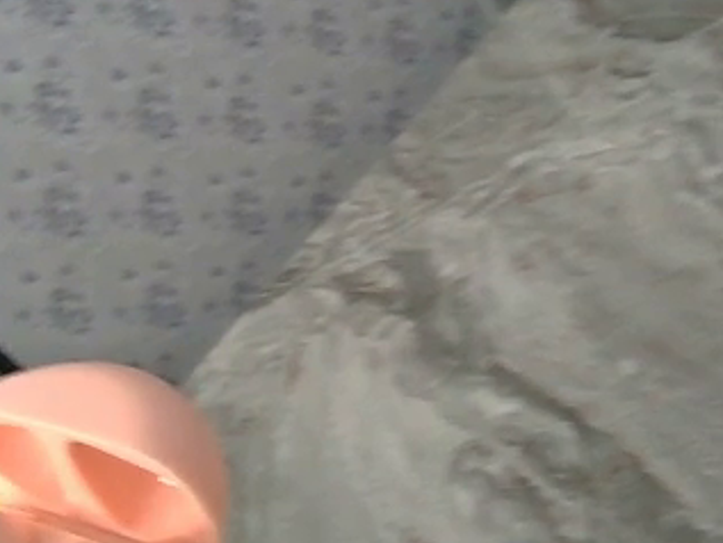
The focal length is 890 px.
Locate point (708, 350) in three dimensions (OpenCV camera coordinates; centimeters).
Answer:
(18.0, 4.1, 48.1)

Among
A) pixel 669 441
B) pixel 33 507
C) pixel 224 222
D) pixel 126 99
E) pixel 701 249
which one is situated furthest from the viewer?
pixel 224 222

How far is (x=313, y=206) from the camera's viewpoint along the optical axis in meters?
0.87

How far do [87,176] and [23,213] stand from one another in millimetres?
62

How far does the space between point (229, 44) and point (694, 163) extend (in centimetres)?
41.0

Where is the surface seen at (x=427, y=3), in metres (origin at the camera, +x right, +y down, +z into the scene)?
(0.065, -0.267, 0.891)

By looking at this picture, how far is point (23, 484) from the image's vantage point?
0.12 meters

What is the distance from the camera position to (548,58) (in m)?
0.76

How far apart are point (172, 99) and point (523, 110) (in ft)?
0.98

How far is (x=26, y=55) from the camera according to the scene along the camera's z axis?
2.273 feet

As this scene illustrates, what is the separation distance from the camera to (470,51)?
3.059 ft

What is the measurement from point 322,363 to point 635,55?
33.3 centimetres

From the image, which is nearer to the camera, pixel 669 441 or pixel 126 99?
pixel 669 441

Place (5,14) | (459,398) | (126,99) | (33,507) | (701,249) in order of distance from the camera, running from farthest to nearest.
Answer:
(126,99), (5,14), (459,398), (701,249), (33,507)

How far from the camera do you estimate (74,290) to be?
757mm

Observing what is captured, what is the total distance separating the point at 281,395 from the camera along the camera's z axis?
66.8 cm

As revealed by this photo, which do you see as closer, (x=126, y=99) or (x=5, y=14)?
(x=5, y=14)

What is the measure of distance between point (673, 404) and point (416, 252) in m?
0.26

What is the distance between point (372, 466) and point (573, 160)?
10.34 inches

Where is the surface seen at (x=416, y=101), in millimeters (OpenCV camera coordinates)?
(54, -173, 910)

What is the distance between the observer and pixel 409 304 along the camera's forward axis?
0.65m

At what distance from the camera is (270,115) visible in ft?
2.70

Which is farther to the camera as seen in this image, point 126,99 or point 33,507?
point 126,99
